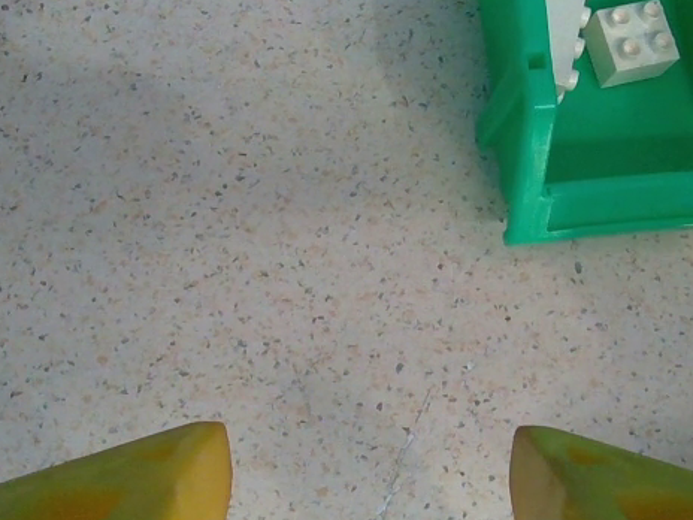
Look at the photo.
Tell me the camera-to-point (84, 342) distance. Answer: 26.0 centimeters.
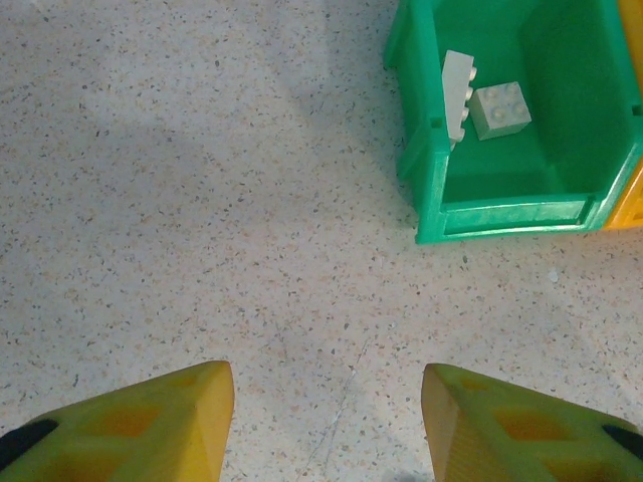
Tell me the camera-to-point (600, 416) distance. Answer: 6.5 centimeters.
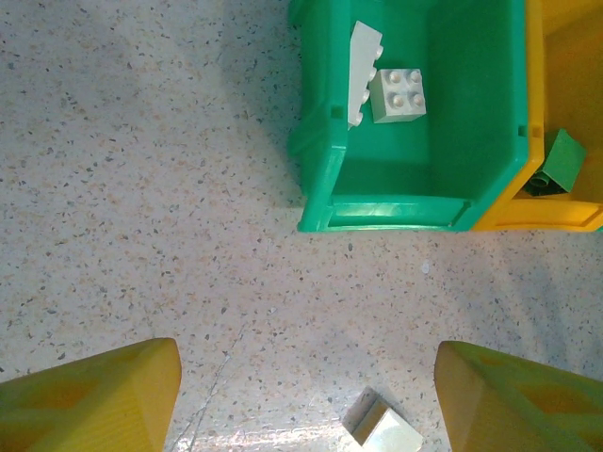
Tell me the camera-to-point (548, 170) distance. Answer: 26.8 centimeters.
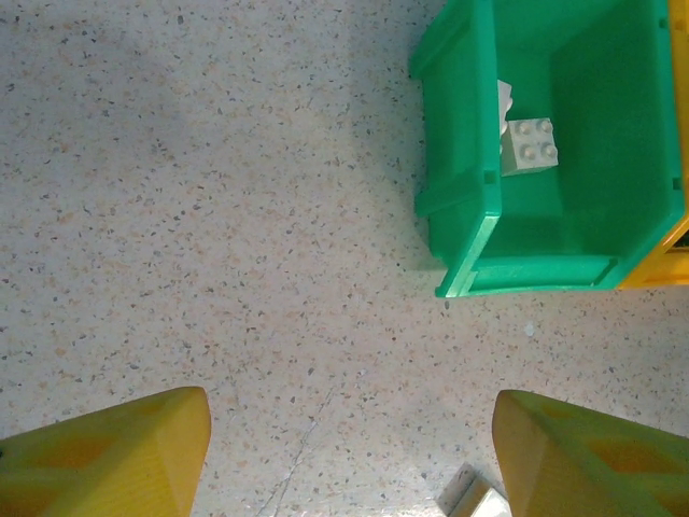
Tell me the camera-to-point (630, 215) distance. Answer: 23.9 centimeters.
